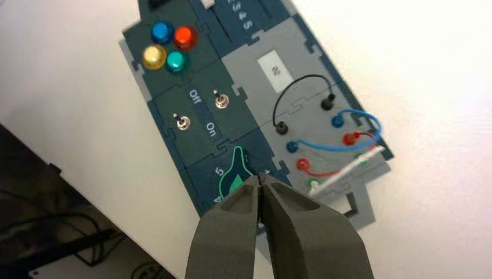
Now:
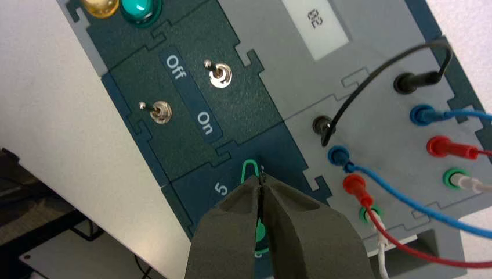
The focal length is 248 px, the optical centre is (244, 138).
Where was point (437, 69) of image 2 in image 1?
[341, 95]
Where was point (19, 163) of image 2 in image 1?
[60, 174]
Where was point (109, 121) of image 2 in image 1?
[138, 141]
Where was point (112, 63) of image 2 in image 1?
[155, 95]
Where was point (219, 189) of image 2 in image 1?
[218, 171]
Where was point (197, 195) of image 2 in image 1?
[203, 176]
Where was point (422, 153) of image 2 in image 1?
[340, 144]
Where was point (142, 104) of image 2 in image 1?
[174, 115]
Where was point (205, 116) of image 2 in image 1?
[211, 125]
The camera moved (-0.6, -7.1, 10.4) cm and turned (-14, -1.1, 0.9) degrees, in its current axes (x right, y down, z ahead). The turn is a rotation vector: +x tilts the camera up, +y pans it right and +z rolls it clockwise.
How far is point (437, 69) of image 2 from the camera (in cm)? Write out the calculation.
In image 1: (341, 95)
Lens distortion: small
Without the rotation = (341, 95) rotated by (14, 1.1, -0.9) degrees = (353, 26)
Disparity in x = 353 - 437 = -84 px
Pixels from centre = 353 - 244 = 109 px
Depth = (focal length * move right - pixels from centre * move ahead) / disparity = (248 * (-0.6) - 109 * 10.4) / (-84) = (-148.8 - 1133.6) / (-84) = -1282.4 / (-84) = 15.3 cm
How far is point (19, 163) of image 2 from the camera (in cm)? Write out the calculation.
In image 1: (60, 174)
Lens distortion: small
Without the rotation = (60, 174) rotated by (14, 1.1, -0.9) degrees = (69, 116)
Disparity in x = 69 - 19 = 50 px
Pixels from centre = 69 - 244 = -175 px
Depth = (focal length * move right - pixels from centre * move ahead) / disparity = (248 * (-0.6) - (-175) * 10.4) / 50 = (-148.8 - (-1820)) / 50 = 1671.2 / 50 = 33.4 cm
